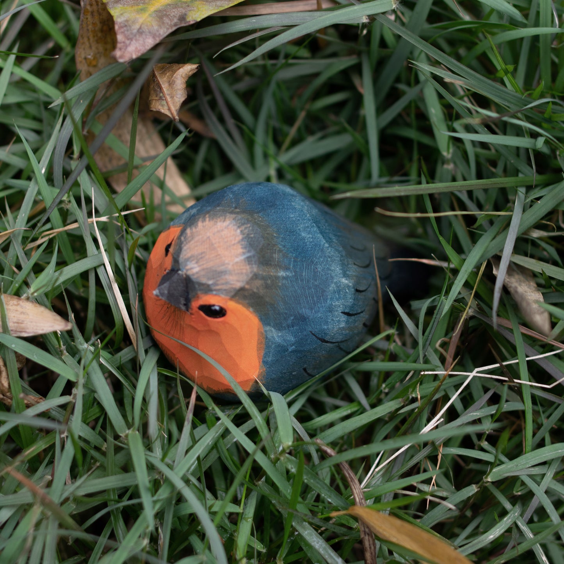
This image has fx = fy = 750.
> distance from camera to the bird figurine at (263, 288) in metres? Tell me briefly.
Roughly 0.202 meters.
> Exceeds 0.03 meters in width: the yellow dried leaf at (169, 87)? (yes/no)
No
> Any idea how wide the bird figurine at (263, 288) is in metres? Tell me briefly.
Around 0.059 meters, I'd say.
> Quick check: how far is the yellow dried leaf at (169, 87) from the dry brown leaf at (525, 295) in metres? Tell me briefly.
Straight line: 0.129 meters.
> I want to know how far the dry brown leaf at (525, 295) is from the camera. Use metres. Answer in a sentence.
I'd estimate 0.236 meters.
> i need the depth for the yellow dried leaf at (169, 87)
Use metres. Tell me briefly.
Close to 0.234 meters.
